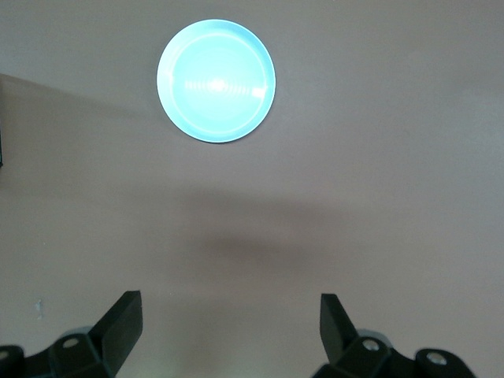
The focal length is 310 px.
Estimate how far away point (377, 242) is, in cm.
53.9
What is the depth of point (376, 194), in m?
0.523
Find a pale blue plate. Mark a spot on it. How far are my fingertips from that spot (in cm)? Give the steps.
Where the fingertips would meet: pixel (233, 301), depth ≈ 16.4 cm
Pale blue plate: pixel (216, 81), depth ≈ 48.8 cm
Forward = object depth - fingertip depth = 48.8 - 16.4 = 32.4 cm
Right of the fingertips ≈ -4.9 cm
Down from the fingertips ≈ -23.4 cm
Distance = sqrt(forward^2 + right^2 + down^2) = sqrt(32.4^2 + (-4.9)^2 + (-23.4)^2) = 40.3 cm
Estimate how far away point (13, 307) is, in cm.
56.3
